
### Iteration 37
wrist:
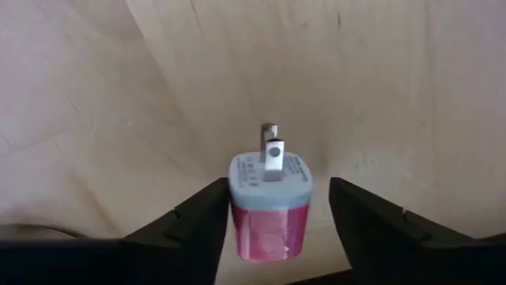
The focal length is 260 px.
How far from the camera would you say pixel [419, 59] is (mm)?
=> 97

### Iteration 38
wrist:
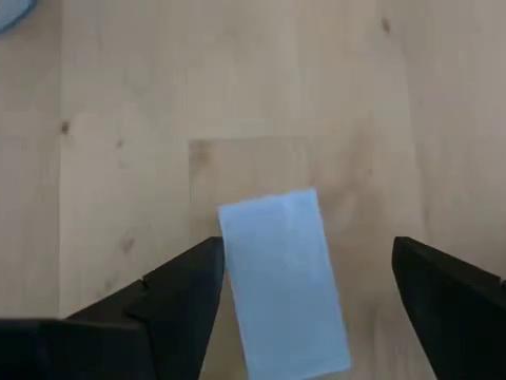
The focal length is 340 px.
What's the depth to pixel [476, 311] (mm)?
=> 65
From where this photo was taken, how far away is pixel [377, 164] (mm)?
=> 128
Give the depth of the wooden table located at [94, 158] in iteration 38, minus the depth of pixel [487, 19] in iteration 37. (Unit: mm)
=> 30

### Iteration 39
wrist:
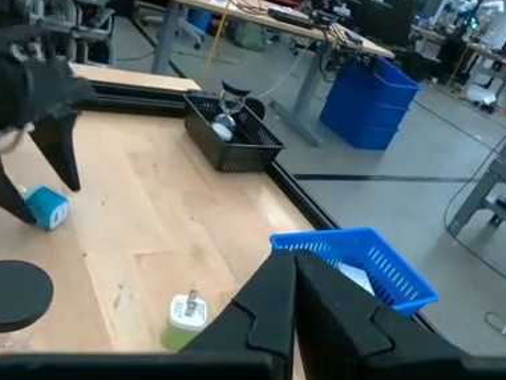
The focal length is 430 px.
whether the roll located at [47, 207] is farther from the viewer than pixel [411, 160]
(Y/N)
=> N
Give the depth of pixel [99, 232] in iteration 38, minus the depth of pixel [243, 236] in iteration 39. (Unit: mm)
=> -390

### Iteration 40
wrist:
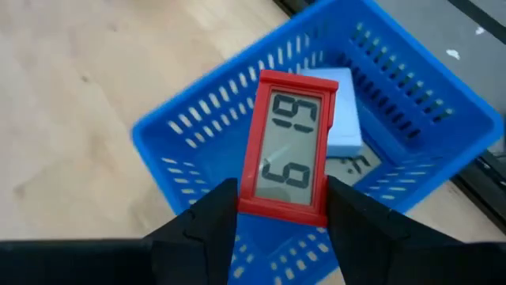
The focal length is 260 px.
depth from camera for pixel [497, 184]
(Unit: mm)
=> 147
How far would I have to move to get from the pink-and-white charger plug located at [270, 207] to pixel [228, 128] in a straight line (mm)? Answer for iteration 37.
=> 38

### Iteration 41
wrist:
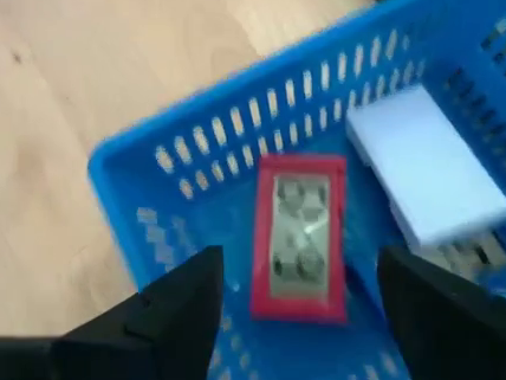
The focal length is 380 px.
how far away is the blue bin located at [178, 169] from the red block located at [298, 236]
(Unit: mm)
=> 48

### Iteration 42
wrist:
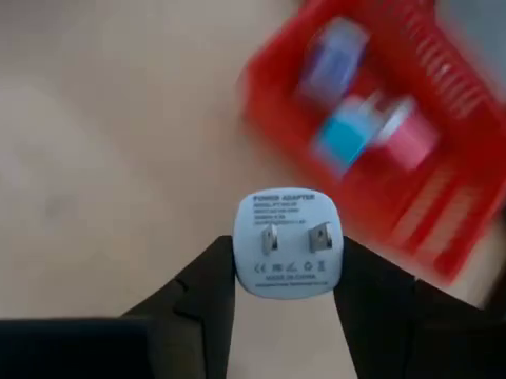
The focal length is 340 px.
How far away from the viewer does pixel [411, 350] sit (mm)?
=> 60
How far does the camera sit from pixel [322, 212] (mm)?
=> 94
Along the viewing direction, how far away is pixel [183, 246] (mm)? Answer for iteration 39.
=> 458
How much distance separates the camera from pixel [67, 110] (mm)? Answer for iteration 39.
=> 404
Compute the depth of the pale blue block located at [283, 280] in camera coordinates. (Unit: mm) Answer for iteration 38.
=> 112
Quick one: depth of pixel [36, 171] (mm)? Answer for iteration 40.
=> 192
